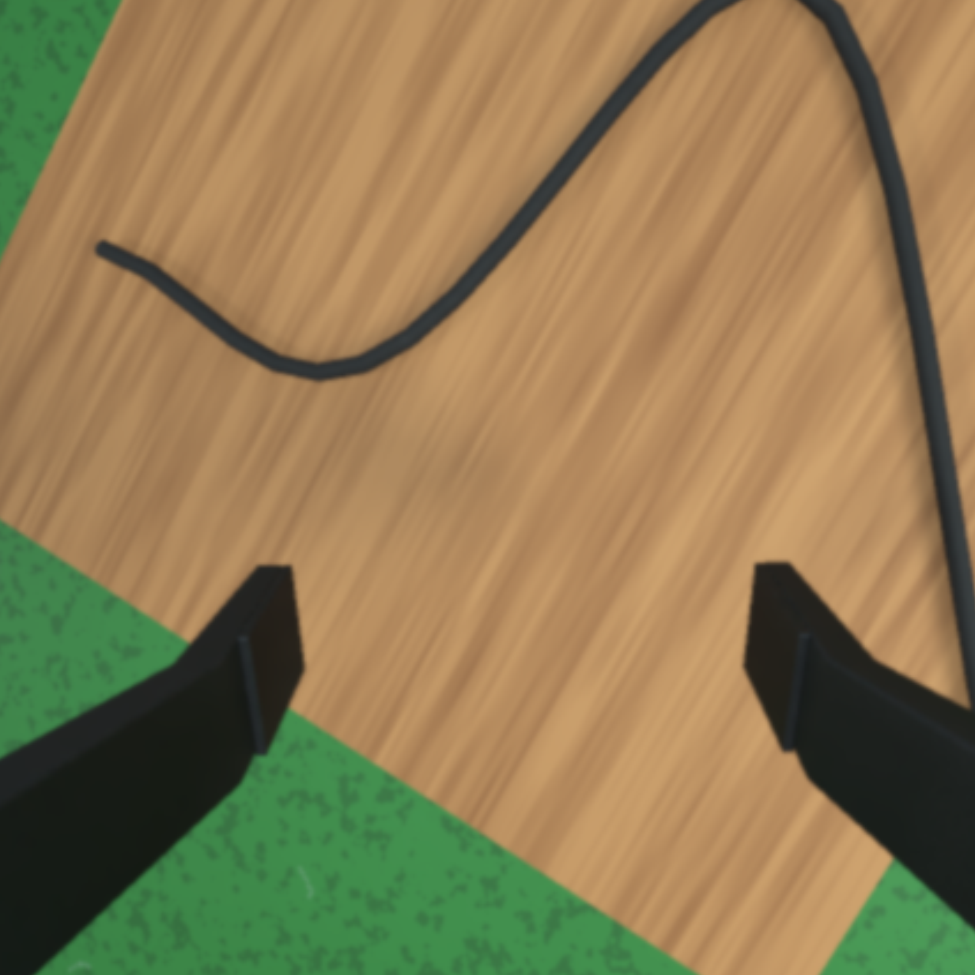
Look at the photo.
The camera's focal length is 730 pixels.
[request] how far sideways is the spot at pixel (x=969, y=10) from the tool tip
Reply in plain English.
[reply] 9.7 centimetres right, more or less.
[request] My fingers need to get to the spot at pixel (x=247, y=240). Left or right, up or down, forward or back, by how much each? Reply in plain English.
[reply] About 7.0 centimetres left, 5.2 centimetres up and 9.3 centimetres forward.
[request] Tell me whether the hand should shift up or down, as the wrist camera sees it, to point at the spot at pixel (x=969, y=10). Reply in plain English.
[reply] Shift up, then it points at the spot at pixel (x=969, y=10).
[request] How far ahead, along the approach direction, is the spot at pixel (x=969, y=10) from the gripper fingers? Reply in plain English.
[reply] 8.2 centimetres forward.
